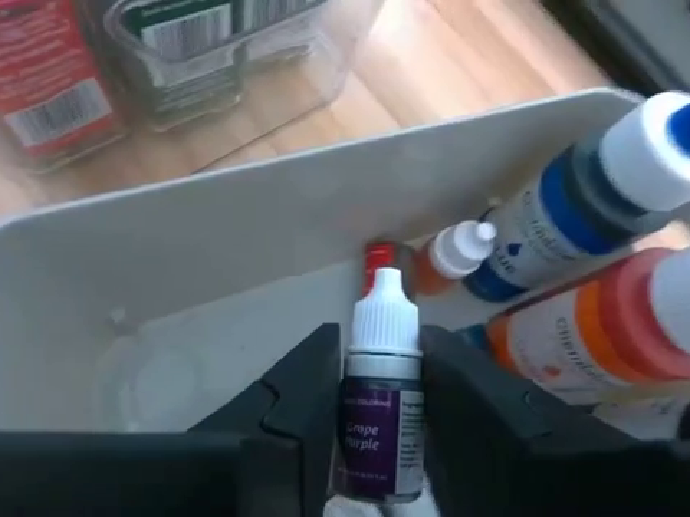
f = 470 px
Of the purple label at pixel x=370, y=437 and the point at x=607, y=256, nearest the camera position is the purple label at pixel x=370, y=437.
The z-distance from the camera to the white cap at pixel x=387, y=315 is 9.9 centimetres.
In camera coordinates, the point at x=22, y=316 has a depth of 10.4 centimetres.
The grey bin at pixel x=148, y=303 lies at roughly 14.8 centimetres from the camera.
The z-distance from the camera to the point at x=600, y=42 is 25.6 centimetres.
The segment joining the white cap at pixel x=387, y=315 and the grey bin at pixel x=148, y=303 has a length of 8.6 centimetres.
